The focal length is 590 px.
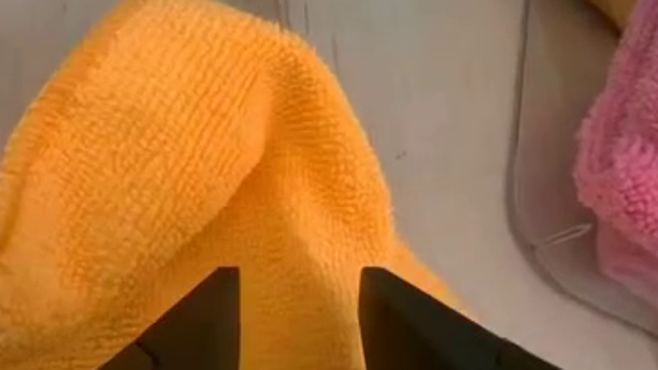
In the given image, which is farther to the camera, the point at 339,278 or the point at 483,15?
the point at 483,15

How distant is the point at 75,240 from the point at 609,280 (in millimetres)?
166

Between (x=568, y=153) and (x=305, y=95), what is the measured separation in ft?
0.41

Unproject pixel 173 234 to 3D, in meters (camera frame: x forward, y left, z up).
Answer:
(0.112, 0.031, -0.010)

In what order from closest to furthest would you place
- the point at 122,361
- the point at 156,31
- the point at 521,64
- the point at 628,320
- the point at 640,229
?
the point at 122,361 < the point at 156,31 < the point at 640,229 < the point at 628,320 < the point at 521,64

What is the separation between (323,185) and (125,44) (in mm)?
51

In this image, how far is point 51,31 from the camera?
143 mm

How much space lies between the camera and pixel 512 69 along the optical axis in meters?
0.22

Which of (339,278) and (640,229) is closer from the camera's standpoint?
(339,278)

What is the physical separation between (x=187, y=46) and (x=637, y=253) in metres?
0.13

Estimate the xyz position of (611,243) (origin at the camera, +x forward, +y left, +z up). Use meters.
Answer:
(0.176, -0.078, -0.017)

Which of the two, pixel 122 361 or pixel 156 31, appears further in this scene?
pixel 156 31

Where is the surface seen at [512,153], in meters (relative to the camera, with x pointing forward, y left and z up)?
(0.205, -0.060, 0.010)

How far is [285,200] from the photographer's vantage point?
0.418 feet

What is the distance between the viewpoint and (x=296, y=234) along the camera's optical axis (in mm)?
124

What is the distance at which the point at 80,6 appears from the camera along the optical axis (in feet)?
0.49

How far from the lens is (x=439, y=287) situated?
0.514 feet

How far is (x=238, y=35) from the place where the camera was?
124 mm

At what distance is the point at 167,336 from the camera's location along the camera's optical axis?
0.07 m

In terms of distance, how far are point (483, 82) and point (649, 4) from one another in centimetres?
5.3

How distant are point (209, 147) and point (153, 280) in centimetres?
3.0

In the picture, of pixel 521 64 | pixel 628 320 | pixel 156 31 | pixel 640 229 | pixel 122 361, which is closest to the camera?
pixel 122 361

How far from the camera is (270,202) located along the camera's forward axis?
12.8 cm
